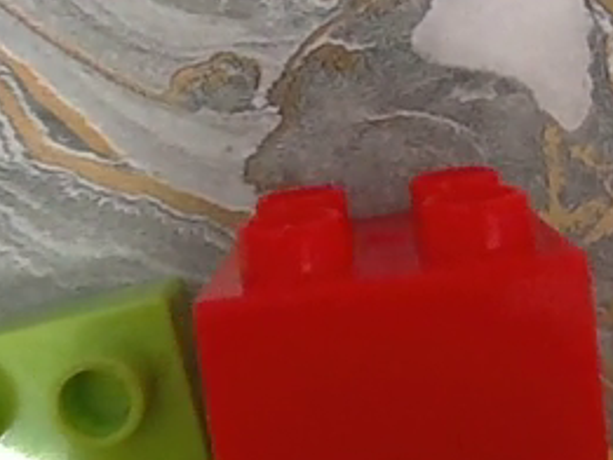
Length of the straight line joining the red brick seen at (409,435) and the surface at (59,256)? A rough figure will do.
About 50 millimeters
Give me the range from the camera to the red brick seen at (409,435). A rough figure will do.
About 73 millimeters
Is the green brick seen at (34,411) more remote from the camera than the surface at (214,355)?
Yep
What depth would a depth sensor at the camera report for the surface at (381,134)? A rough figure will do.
About 101 millimeters
